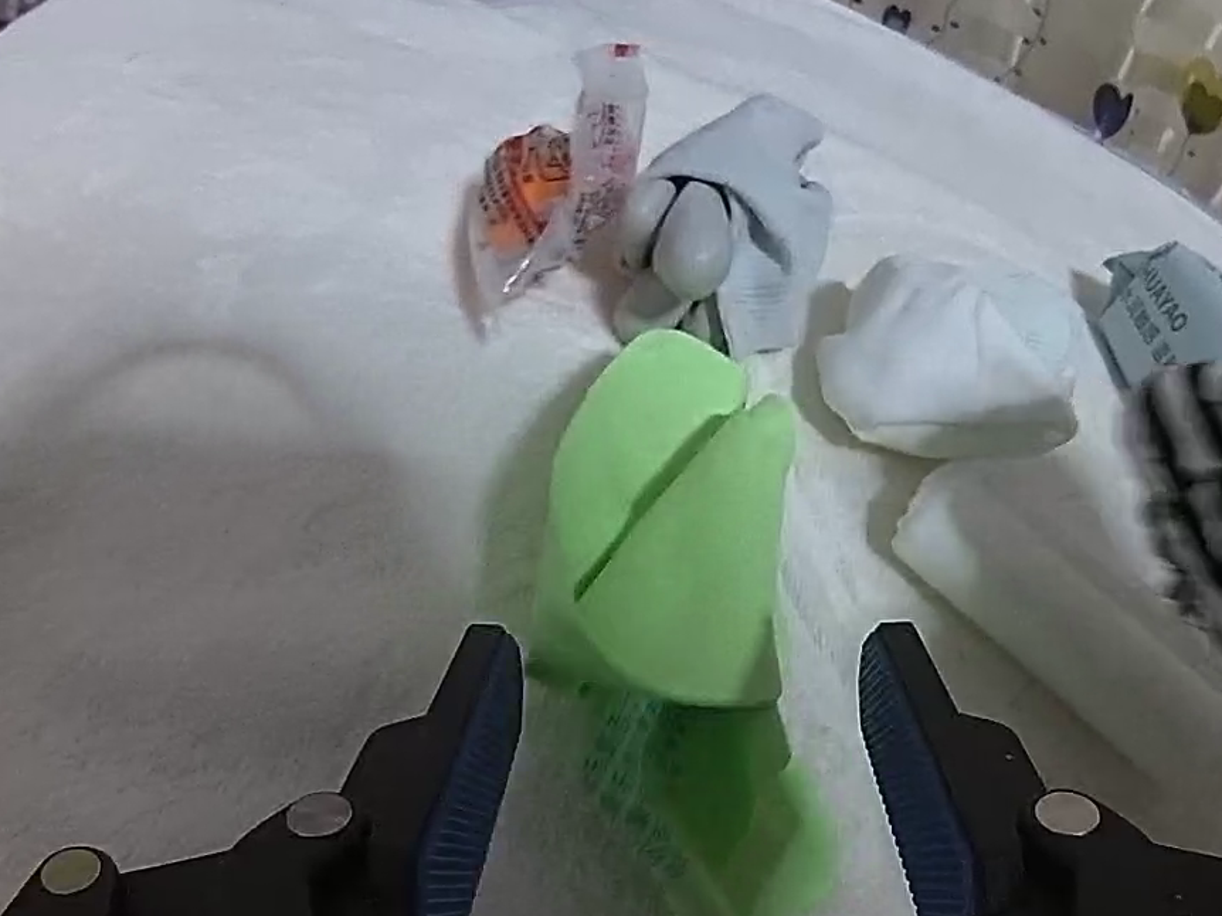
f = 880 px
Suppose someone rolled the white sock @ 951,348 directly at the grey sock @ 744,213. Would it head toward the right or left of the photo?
left
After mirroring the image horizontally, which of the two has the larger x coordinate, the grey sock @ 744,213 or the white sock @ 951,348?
the grey sock
